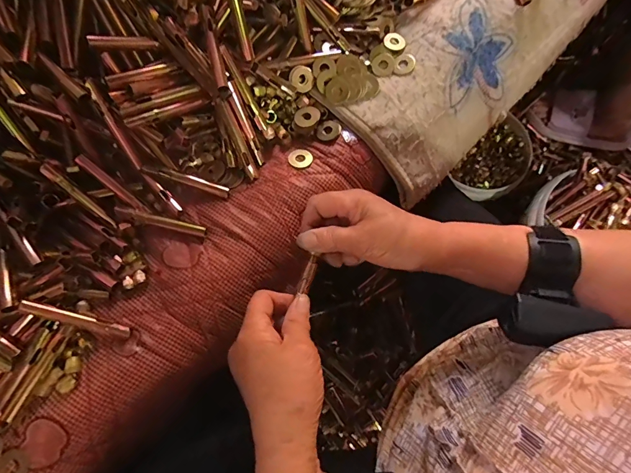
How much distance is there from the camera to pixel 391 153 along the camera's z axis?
38.6cm

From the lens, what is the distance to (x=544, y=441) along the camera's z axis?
0.215 meters

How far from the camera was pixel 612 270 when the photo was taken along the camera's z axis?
0.281 metres

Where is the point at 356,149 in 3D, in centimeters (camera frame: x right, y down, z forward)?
(4.2, -9.0, 38.2)

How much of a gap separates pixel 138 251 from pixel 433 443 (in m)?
0.315

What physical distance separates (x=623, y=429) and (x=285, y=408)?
0.617 feet

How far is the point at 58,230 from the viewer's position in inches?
13.58

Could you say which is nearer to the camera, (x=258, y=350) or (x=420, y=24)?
(x=258, y=350)

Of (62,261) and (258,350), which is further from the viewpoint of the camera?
(62,261)

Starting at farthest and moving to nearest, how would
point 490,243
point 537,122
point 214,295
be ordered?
point 537,122 → point 214,295 → point 490,243

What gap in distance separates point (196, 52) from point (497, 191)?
0.591 meters

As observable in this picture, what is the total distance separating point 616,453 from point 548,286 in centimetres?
12.5

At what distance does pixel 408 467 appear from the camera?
0.321 m

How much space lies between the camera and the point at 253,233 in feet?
1.158

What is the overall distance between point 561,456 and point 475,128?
1.127 feet

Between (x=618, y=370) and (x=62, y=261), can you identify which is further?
(x=62, y=261)

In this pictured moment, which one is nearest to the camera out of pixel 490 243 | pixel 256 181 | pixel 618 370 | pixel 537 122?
pixel 618 370

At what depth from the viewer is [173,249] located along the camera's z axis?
34.8 centimetres

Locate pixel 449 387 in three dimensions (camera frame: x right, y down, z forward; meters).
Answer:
(0.120, 0.135, 0.330)

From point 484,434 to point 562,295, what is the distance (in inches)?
4.68

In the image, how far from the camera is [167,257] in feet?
1.131

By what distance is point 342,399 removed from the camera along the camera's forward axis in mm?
579

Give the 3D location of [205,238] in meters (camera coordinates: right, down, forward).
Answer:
(-0.106, 0.001, 0.356)
